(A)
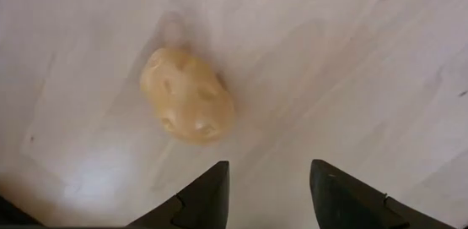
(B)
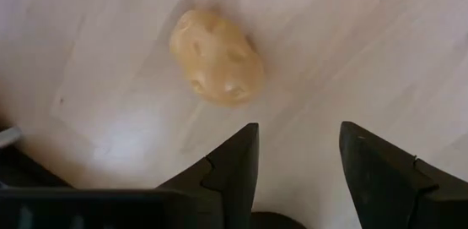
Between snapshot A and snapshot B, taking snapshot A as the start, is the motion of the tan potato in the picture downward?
No.
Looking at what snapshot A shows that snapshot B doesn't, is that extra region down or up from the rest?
Up.
